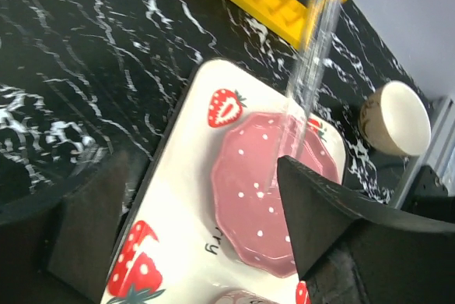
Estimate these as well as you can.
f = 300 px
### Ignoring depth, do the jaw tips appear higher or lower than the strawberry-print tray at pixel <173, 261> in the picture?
In the picture, the jaw tips appear higher than the strawberry-print tray at pixel <173, 261>.

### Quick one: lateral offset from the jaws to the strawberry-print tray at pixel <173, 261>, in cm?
3.3 cm left.

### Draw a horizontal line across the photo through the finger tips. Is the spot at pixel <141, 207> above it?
No.

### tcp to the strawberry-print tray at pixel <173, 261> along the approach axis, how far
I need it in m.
0.013 m along the approach axis.

